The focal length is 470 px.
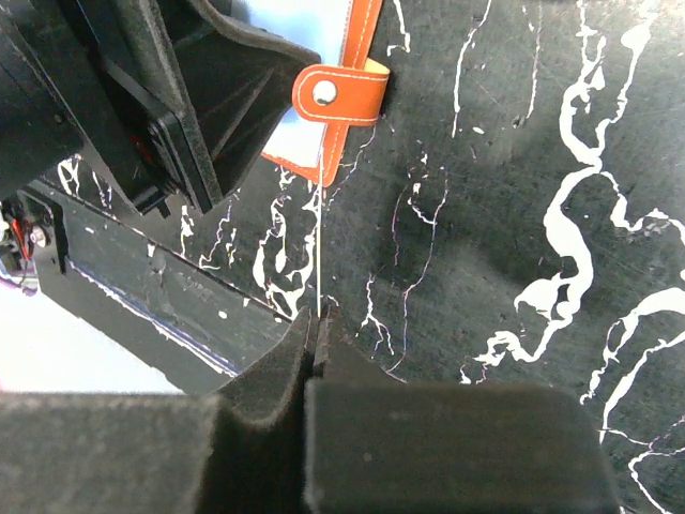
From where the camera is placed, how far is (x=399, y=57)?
191mm

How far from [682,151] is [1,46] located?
0.654 ft

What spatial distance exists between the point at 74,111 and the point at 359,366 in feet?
0.322

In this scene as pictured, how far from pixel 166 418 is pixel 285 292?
243 mm

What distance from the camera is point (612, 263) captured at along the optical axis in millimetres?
173

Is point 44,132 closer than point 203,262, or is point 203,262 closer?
point 44,132

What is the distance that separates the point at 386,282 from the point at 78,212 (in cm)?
28.2

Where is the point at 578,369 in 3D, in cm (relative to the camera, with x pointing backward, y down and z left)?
(-19.3, 4.8, -9.9)

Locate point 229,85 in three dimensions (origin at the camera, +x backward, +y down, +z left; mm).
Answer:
(-162, -60, 39)

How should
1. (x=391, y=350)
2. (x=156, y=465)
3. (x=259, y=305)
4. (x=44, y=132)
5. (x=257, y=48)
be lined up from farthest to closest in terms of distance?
(x=259, y=305), (x=391, y=350), (x=257, y=48), (x=44, y=132), (x=156, y=465)

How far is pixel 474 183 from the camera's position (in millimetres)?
192

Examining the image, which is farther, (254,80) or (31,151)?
(254,80)

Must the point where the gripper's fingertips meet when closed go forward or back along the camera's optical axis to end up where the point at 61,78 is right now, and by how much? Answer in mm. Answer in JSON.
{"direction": "back", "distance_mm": 36}

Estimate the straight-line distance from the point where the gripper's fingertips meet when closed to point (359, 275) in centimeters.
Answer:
9.3

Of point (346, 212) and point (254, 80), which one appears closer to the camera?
point (254, 80)

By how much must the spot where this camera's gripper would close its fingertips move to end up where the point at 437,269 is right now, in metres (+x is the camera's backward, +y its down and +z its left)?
(-0.065, -0.013, -0.051)

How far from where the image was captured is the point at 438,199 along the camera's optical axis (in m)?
0.202

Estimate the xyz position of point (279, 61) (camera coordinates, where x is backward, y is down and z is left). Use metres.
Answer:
(-0.176, -0.074, 0.024)

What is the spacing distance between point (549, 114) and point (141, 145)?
0.144 meters

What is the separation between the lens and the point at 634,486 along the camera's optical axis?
0.196 metres

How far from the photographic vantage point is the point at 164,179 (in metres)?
0.161

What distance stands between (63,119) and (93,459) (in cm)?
12.7

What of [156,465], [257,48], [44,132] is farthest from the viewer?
[257,48]

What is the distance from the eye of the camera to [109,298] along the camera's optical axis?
15.36 inches

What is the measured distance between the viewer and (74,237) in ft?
1.290

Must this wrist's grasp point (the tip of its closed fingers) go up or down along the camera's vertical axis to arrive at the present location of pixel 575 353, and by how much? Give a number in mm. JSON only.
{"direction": "down", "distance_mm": 21}

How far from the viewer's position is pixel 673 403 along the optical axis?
0.177 m
